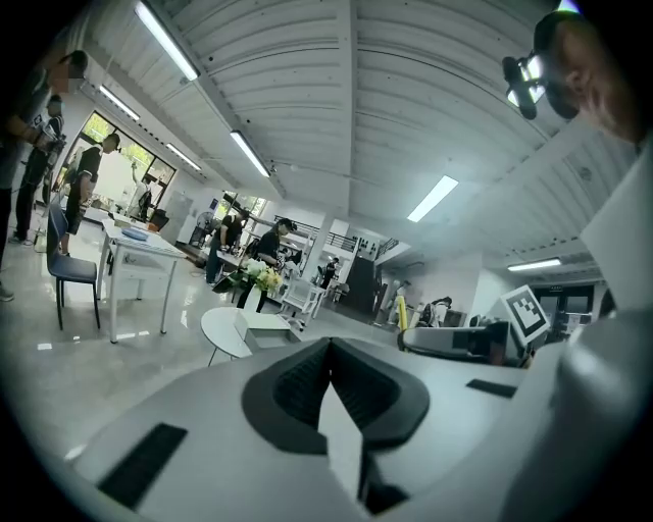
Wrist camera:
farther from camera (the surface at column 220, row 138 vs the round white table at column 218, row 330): The surface at column 220, row 138
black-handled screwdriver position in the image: No black-handled screwdriver in this image
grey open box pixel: column 266, row 323
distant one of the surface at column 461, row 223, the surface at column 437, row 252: The surface at column 437, row 252
